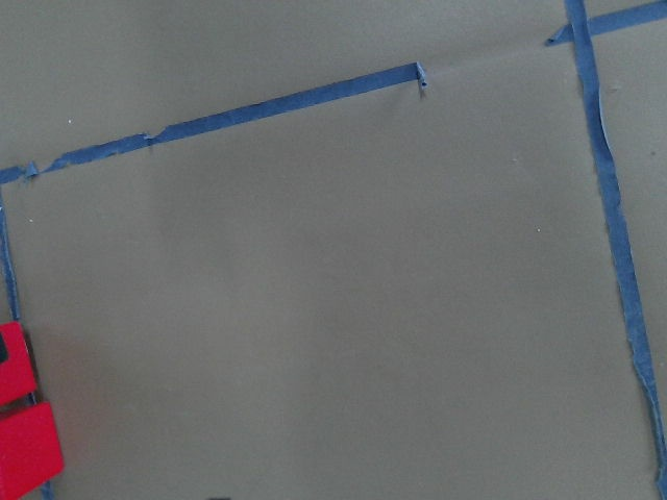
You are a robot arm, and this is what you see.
What's the distance to the surface at (569, 263) from the camera position?
(A) 0.276 meters (B) 0.433 meters
(A) 0.276 meters
What's the distance to the surface at (323, 239) from the camera position?
(A) 0.514 meters (B) 0.302 meters (C) 0.178 meters
(B) 0.302 meters
What's the distance to the surface at (198, 444) from the camera position?
(A) 0.321 meters (B) 0.633 meters
(A) 0.321 meters
